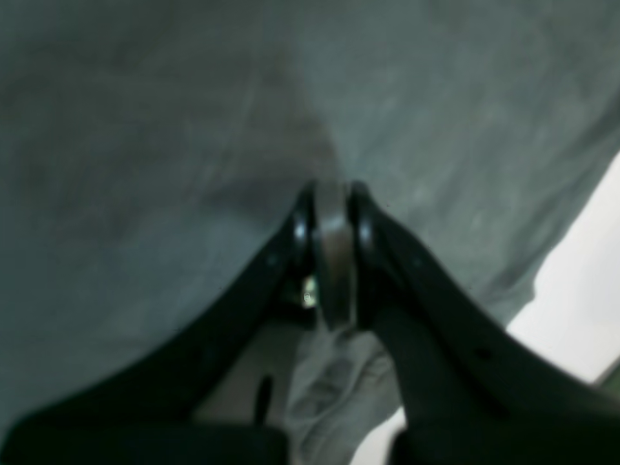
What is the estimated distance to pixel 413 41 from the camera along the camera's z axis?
10.8cm

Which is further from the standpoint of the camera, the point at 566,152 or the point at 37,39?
the point at 566,152

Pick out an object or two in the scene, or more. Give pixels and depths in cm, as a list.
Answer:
- shirt [125,161]: 10.8 cm

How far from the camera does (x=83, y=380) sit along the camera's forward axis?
0.134 meters

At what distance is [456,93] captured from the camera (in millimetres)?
117

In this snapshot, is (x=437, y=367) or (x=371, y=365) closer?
(x=437, y=367)

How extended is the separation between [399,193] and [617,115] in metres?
0.098

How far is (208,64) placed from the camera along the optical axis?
0.102 m

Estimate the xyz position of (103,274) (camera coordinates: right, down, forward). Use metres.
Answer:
(-0.065, 0.013, 0.120)

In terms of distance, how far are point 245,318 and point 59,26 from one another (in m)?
0.087

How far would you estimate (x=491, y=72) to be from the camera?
4.56 inches

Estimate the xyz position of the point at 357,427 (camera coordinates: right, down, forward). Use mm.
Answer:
(22, 89, 159)

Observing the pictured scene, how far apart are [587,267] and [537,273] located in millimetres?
30

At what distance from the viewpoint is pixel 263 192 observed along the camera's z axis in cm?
11.9

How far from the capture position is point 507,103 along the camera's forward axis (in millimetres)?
121

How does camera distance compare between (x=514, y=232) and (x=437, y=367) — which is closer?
(x=437, y=367)

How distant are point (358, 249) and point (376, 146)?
0.151ft

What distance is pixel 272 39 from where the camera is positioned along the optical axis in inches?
4.00
